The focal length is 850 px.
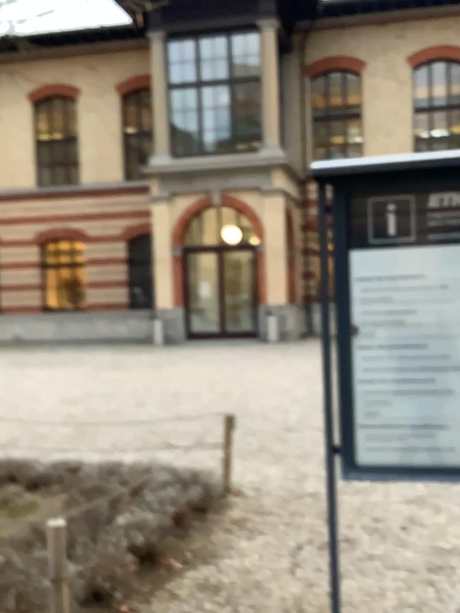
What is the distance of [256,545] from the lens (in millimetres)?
4828

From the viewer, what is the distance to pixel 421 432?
305 centimetres

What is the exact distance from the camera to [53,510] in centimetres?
467

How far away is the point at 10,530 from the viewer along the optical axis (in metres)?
4.46

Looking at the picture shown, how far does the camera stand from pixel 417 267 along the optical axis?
3053mm

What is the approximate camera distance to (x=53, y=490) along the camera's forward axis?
4.95 metres

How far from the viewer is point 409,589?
13.7 feet

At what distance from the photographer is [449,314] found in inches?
119

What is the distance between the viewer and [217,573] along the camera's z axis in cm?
442
